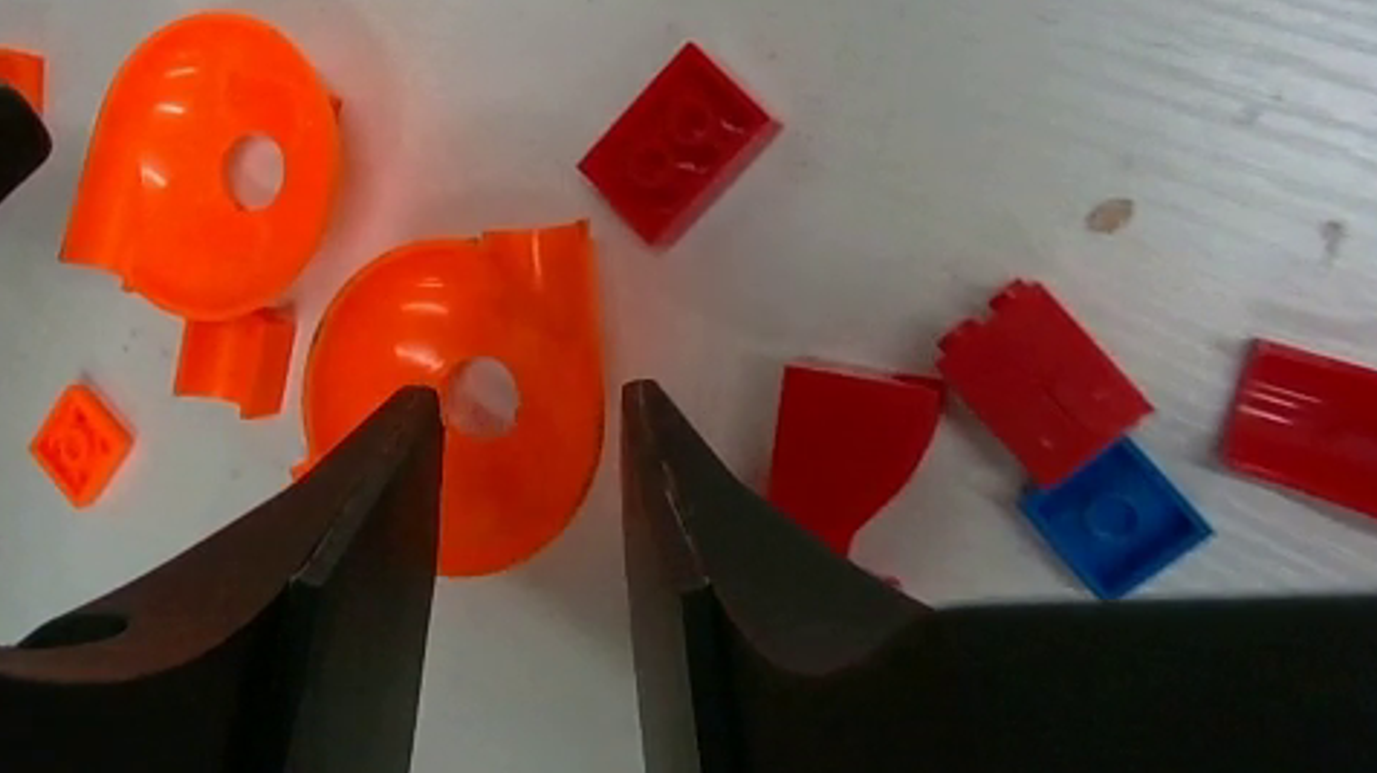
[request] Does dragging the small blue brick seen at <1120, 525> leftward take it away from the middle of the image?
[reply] no
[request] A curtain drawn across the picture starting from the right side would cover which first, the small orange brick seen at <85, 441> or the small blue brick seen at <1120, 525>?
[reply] the small blue brick
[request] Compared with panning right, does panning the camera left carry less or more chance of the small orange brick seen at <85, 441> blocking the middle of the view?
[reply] more
